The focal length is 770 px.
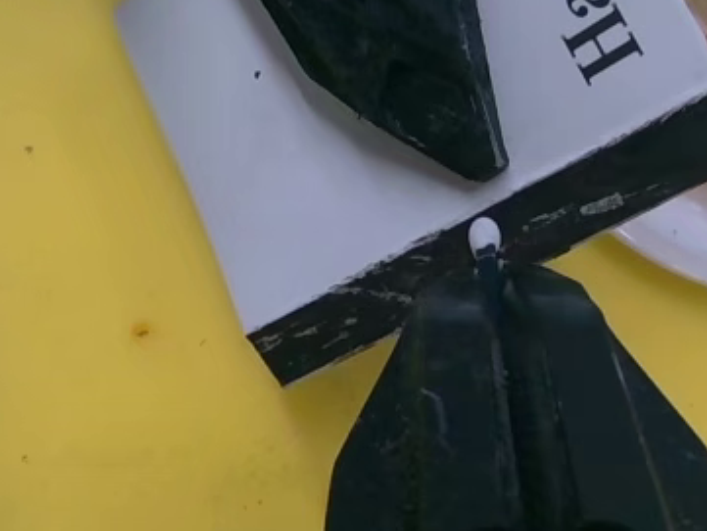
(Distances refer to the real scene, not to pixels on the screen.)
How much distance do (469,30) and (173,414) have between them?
0.304 feet

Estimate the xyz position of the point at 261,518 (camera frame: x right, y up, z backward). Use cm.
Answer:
(-1.7, -4.6, -14.5)

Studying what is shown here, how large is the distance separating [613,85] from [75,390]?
0.367ft

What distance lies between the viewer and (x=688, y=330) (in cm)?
17.7

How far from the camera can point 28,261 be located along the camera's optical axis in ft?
0.519

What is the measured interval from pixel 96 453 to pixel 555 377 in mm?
103

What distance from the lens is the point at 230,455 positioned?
0.149 metres

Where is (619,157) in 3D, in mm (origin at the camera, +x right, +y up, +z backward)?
(36, 15, -99)

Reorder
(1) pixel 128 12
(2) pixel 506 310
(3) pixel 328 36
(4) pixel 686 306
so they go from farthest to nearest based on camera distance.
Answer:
(4) pixel 686 306 > (1) pixel 128 12 > (3) pixel 328 36 > (2) pixel 506 310

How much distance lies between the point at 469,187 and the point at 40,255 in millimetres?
95

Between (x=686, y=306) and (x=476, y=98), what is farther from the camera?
(x=686, y=306)

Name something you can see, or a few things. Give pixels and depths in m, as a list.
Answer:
- white matchbox (584,0): 0.097 m

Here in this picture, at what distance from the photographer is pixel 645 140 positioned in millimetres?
97

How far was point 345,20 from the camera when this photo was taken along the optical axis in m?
0.105

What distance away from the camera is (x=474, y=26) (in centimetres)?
10.1

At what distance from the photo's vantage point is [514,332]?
0.258ft

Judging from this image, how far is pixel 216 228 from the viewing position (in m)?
0.129

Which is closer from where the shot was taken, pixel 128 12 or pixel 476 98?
pixel 476 98
